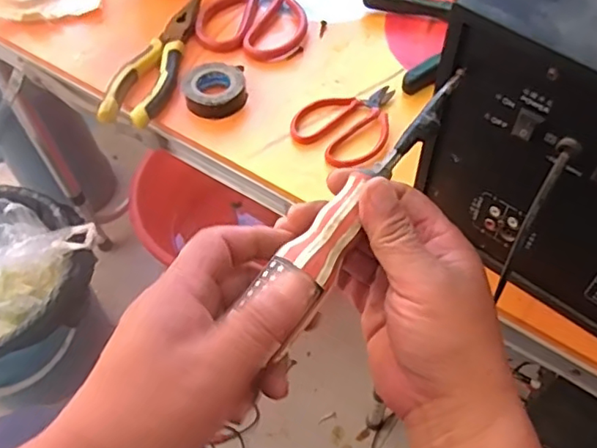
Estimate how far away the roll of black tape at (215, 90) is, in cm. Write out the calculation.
Opposite edges: (182, 90), (247, 90)
Physical size parallel to the image plane ≈ 5.9 cm
Size in the image = 247 - 182 = 65 px
Focal length ≈ 580 px
Depth = focal length * physical size / size in the image = 580 * 5.9 / 65 = 52.6 cm
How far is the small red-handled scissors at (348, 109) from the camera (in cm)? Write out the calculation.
Opposite edges: (292, 140), (388, 121)
Physical size parallel to the image plane ≈ 8.7 cm
Size in the image = sqrt((388 - 292)^2 + (140 - 121)^2) = 98 px
Depth = focal length * physical size / size in the image = 580 * 8.7 / 98 = 51.5 cm
